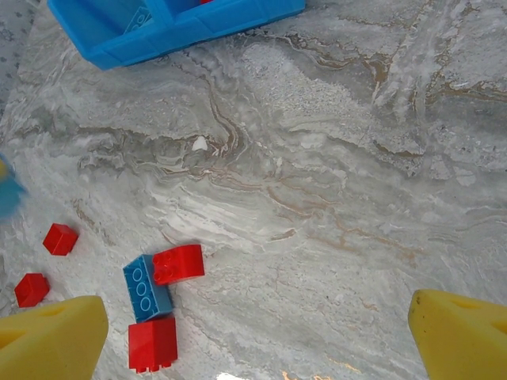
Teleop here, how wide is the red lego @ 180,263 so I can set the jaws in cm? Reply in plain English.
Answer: It's about 3 centimeters across.
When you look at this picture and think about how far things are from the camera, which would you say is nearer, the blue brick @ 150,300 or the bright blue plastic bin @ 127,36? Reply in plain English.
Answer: It looks like the blue brick is nearer.
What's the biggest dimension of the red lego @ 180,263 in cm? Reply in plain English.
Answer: About 5 centimeters, I think.
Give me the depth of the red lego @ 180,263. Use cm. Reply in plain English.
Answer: Somewhere near 30 centimeters.
